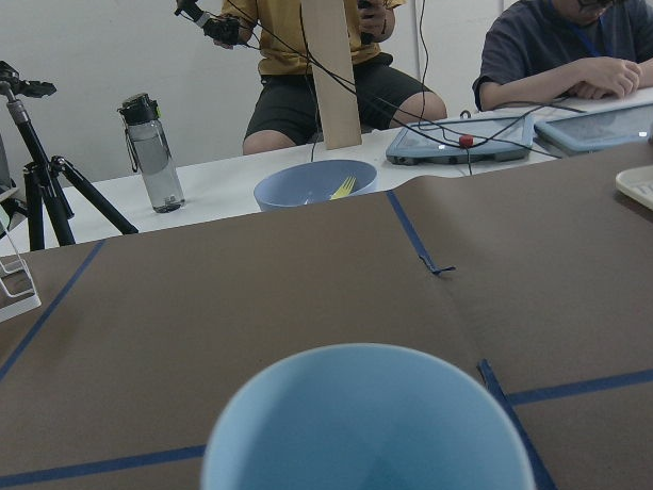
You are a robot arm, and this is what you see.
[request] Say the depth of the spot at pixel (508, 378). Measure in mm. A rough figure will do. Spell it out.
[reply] three hundred forty-two millimetres
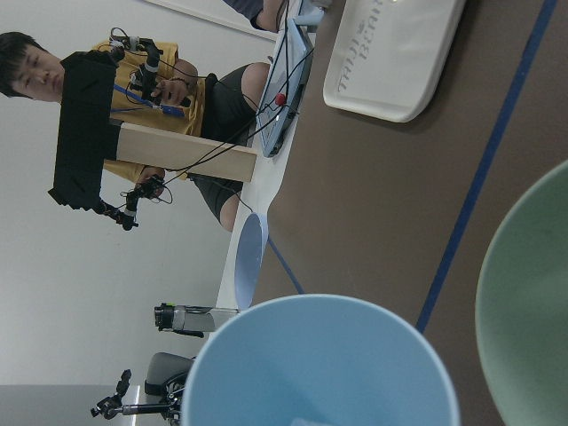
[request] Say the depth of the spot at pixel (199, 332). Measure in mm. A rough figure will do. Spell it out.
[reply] one thousand one hundred thirty-three millimetres
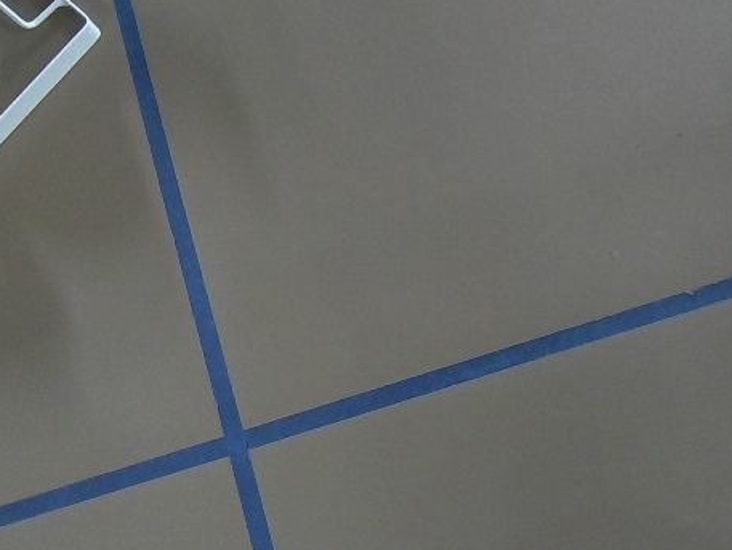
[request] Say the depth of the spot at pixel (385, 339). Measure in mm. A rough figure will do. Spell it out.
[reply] three hundred seventy-one millimetres
